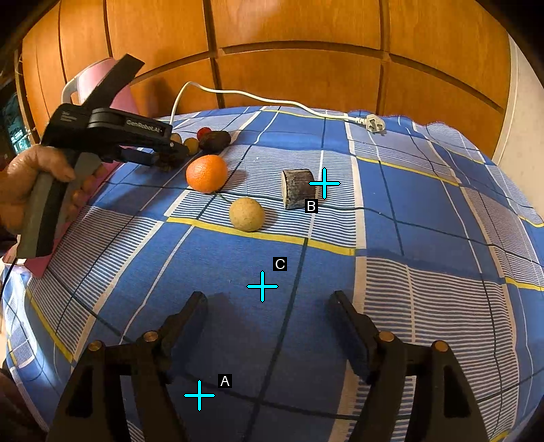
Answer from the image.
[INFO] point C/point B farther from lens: Point B
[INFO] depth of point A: 8 cm
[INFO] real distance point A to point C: 8 cm
